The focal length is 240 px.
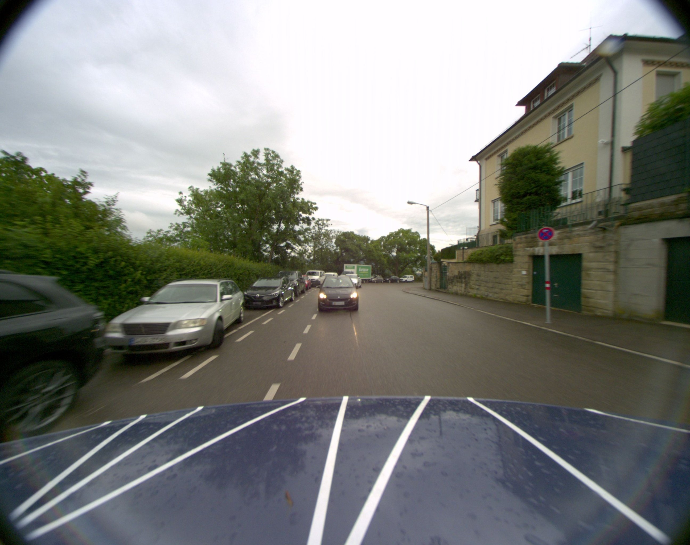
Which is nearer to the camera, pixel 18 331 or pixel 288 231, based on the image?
pixel 18 331

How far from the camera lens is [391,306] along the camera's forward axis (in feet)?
38.8

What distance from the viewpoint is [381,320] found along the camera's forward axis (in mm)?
8441

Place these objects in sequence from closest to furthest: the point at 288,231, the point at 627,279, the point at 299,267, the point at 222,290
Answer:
the point at 222,290 → the point at 627,279 → the point at 288,231 → the point at 299,267

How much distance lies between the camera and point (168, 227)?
106 feet

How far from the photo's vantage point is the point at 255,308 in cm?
1052

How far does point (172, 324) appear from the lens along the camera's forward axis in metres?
4.48

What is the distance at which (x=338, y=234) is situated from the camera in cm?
4853

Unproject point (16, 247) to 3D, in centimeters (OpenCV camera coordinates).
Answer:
(-717, -60, 526)

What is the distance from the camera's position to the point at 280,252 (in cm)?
2851

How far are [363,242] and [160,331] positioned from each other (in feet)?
155

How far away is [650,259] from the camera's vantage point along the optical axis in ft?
21.5

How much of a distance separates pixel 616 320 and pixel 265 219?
91.2ft

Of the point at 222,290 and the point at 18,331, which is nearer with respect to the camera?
the point at 18,331

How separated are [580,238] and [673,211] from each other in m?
2.20

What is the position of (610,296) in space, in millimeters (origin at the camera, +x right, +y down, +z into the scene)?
(8186, 649, 7505)

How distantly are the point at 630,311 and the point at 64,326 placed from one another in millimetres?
12271

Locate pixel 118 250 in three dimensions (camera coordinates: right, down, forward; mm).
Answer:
(-7053, -778, 7499)

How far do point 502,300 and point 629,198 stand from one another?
6280 millimetres

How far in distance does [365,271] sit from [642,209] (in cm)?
3872

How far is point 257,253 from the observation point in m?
26.3

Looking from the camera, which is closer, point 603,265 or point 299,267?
point 603,265

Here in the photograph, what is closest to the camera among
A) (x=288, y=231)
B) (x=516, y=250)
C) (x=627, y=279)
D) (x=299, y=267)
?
(x=627, y=279)
